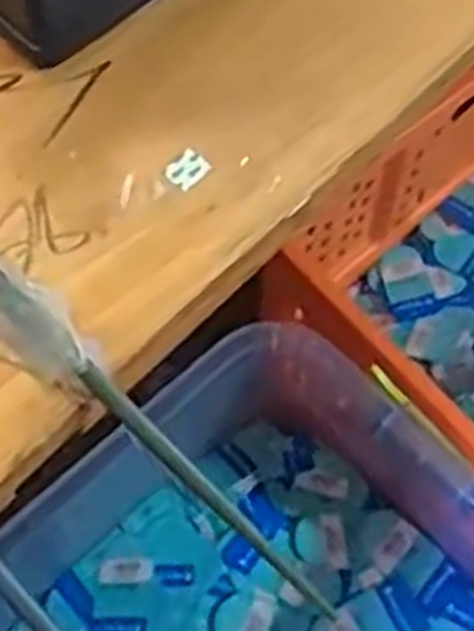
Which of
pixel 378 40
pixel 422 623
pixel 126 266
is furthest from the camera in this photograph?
pixel 422 623

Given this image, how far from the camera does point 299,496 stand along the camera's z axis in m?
0.83

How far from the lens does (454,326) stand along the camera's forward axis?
39.30 inches

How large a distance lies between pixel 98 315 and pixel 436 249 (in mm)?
806

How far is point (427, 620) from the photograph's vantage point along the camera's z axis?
2.591 ft

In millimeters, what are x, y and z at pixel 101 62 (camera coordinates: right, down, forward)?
(-45, -84, 313)

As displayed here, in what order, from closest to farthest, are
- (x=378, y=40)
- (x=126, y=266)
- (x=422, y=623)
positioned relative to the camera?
1. (x=126, y=266)
2. (x=378, y=40)
3. (x=422, y=623)

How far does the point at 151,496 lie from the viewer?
32.97 inches

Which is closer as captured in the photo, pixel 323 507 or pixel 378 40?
pixel 378 40

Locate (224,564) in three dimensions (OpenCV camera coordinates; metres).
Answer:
(-0.010, 0.199, 0.805)

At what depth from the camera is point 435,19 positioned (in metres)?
0.32

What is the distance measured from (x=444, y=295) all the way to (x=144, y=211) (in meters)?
0.76

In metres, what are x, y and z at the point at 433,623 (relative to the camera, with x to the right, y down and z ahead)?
(0.157, 0.243, 0.788)

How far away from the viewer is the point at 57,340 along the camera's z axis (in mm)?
264

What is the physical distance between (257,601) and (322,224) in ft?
1.04

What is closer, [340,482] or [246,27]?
[246,27]

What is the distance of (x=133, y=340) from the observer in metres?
0.28

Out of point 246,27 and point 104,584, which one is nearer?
point 246,27

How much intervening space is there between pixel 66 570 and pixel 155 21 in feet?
1.96

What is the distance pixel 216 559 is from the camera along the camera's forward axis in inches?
31.80

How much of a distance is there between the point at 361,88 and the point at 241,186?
5.6 cm

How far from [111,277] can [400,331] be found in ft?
2.50

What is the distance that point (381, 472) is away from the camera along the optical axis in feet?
2.69
